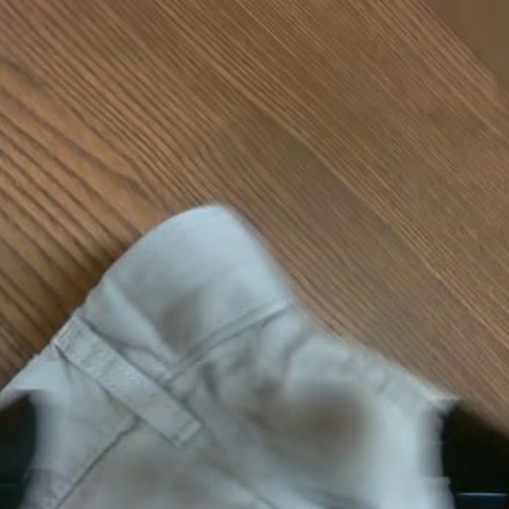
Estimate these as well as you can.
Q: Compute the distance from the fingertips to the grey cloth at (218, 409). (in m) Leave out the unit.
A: 0.106
